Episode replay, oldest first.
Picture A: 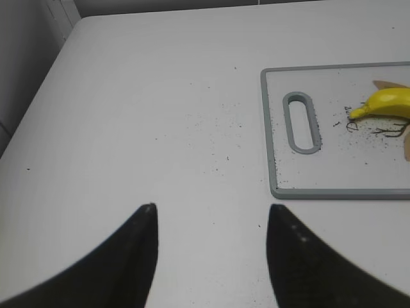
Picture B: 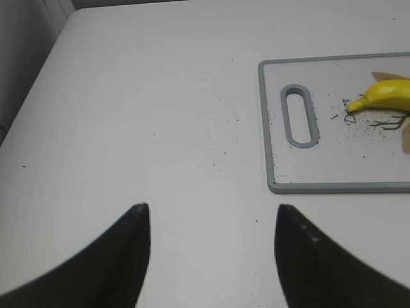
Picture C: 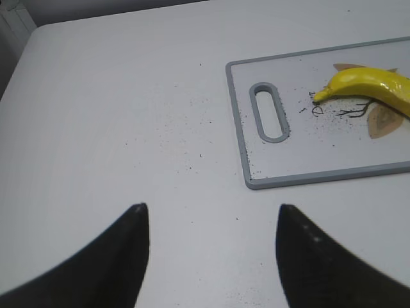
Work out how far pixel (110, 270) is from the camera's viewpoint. approximately 3 inches
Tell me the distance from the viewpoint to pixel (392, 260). approximately 12 inches
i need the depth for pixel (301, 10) approximately 23 inches
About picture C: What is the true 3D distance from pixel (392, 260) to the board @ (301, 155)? approximately 6 inches
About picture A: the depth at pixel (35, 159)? approximately 17 inches
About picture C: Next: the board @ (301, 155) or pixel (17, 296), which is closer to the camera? pixel (17, 296)
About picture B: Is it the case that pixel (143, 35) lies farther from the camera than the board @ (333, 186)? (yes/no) yes
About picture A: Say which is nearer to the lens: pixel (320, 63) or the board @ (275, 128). the board @ (275, 128)
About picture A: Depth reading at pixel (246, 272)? approximately 13 inches
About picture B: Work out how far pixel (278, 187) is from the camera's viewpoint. approximately 14 inches
